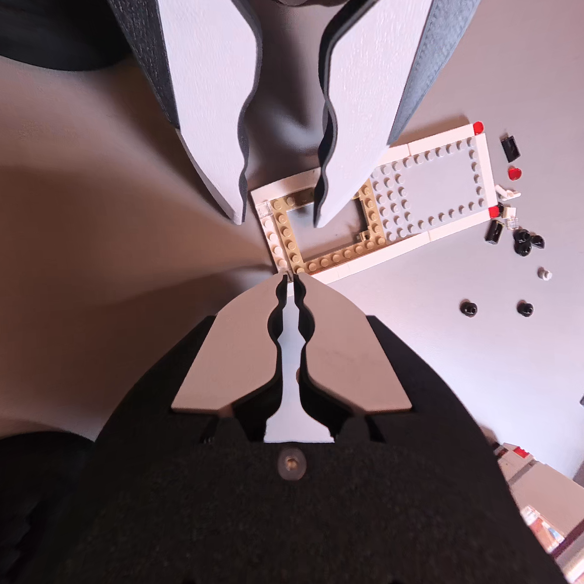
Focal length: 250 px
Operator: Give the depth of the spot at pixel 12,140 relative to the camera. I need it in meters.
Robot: roughly 0.118 m
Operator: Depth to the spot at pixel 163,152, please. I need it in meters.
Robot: roughly 0.132 m
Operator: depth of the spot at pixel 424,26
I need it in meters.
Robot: roughly 0.071 m
